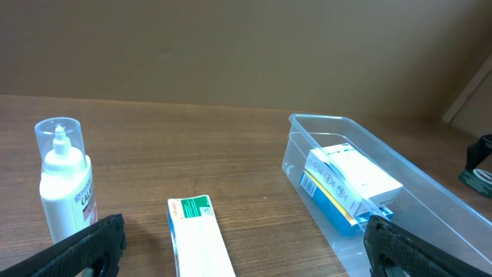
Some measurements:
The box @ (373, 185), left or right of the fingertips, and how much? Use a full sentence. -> The left/right gap between the gripper fingers and the box @ (373, 185) measures 16.5 centimetres to the right.
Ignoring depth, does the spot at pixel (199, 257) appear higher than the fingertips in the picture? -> No.
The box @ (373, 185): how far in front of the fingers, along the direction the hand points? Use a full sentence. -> Looking down the gripper's axis, the fingertips are behind the box @ (373, 185) by 19.4 centimetres.
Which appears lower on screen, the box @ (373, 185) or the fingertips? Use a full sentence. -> The fingertips are lower in the camera image.
